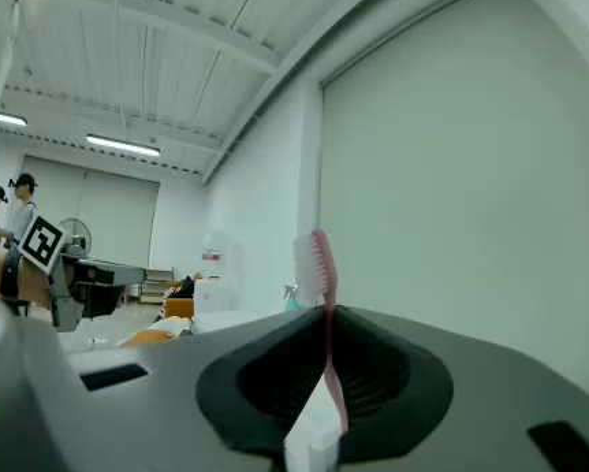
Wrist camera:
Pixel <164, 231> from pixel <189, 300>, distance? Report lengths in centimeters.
approx. 244.3 centimeters
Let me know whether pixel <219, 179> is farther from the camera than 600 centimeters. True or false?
false
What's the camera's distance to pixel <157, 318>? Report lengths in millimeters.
approx. 2708 millimeters
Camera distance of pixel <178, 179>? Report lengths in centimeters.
approx. 443.2 centimeters
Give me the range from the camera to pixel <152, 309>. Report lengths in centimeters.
approx. 385.6 centimeters
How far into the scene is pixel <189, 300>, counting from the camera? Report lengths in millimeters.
approx. 2547 millimeters
